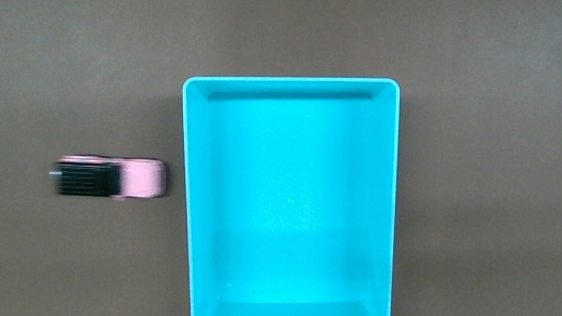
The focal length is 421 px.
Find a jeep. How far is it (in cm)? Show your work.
Position in the image: (113, 180)
Endpoints: (106, 196), (109, 157)
Size in the image = √((109 - 106)² + (196 - 157)²) = 39 px
True size ≈ 4.9 cm
Distance from the camera = focal length · true size / size in the image = 421 · 4.9 / 39 = 52.9 cm
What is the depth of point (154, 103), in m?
0.559
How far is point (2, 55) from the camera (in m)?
0.545
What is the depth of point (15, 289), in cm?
59.1
